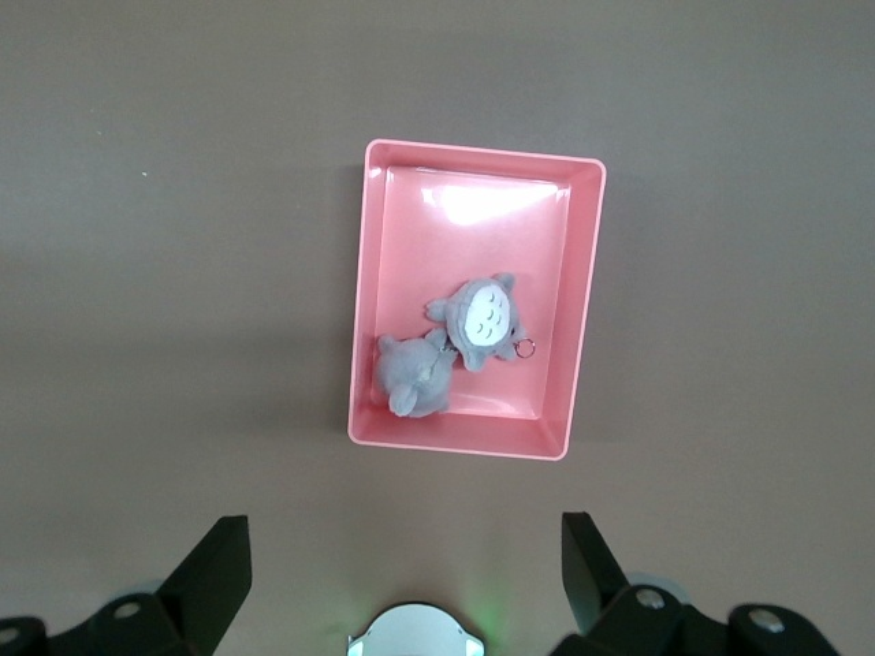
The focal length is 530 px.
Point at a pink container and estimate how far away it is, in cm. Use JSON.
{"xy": [454, 215], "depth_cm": 63.2}
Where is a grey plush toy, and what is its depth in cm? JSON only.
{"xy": [414, 368], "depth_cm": 60.6}
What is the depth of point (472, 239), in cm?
63.8
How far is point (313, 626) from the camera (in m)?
0.74
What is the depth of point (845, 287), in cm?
64.2
